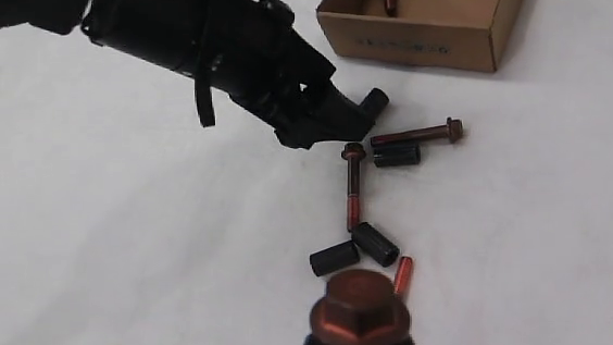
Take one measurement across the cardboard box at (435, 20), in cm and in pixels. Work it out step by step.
Actual size: about 16.1 cm
Edges: (318, 20), (514, 20)
Size in pixels = 514 - 318 = 196 px
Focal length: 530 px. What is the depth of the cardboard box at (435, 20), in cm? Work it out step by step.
Distance = focal length * actual size / size in pixels = 530 * 16.1 / 196 = 43.5 cm
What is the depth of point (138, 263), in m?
0.467
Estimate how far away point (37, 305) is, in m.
0.483
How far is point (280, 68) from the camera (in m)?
0.338
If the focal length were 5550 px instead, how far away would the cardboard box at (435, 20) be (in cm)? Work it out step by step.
Distance = focal length * actual size / size in pixels = 5550 * 16.1 / 196 = 455.9 cm
